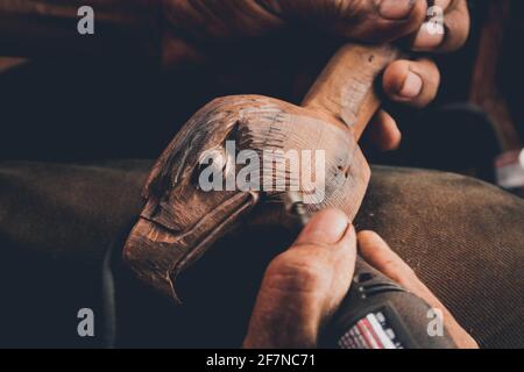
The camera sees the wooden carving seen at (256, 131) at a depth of 30.1 centimetres.
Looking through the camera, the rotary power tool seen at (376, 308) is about 27.2 centimetres away.
